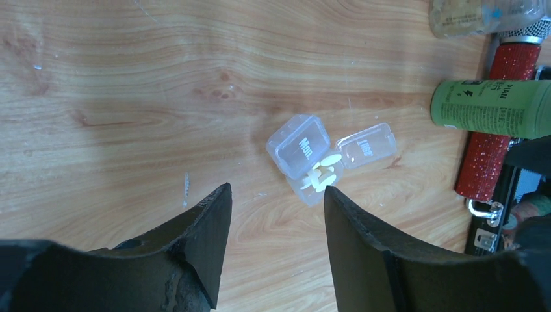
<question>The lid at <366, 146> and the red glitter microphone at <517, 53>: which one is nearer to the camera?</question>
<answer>the lid</answer>
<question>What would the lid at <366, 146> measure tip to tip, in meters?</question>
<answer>about 0.038 meters</answer>
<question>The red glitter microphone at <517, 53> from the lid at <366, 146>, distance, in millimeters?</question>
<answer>about 249 millimeters</answer>
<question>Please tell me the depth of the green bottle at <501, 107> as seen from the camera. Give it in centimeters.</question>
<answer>about 24.1 centimeters</answer>
